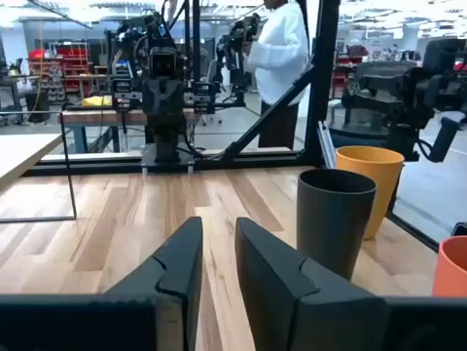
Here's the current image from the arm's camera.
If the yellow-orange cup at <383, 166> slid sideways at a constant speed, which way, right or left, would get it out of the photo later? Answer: left
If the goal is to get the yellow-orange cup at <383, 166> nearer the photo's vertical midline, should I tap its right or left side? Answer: right
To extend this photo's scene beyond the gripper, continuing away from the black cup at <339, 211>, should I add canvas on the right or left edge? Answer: left
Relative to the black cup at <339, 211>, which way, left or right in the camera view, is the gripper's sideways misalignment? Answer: left
